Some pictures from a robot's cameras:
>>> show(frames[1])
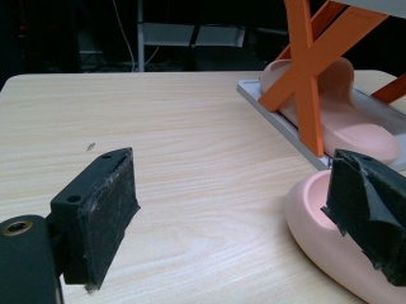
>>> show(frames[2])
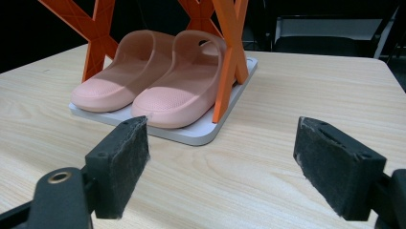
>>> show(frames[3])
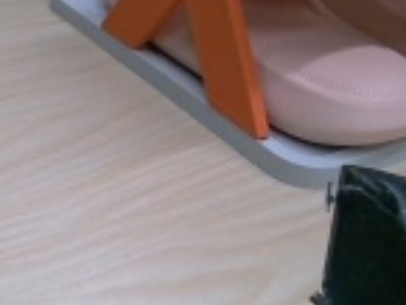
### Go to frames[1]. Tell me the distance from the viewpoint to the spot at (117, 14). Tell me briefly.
Depth: 194.9 centimetres.

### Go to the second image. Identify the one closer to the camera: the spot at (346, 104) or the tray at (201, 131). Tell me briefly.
The tray at (201, 131), by the look of it.

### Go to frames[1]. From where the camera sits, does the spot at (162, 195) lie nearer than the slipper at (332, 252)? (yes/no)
no

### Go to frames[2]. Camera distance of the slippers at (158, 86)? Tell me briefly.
About 26.8 centimetres from the camera.

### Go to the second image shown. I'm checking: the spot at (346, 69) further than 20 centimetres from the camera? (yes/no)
yes

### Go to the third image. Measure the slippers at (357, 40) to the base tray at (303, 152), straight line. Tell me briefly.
Close to 7.9 centimetres.

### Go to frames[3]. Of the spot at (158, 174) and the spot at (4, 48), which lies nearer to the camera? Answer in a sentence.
The spot at (158, 174) is closer to the camera.

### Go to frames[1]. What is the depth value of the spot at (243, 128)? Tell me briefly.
36.9 centimetres from the camera.

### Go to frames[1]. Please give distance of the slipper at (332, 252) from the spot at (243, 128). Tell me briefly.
Just about 21.1 centimetres.

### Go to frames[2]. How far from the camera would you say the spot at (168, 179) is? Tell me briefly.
Approximately 19.8 centimetres.

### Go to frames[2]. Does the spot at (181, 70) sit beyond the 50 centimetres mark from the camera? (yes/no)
no

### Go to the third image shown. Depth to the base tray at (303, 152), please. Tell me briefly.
Estimated at 30.4 centimetres.

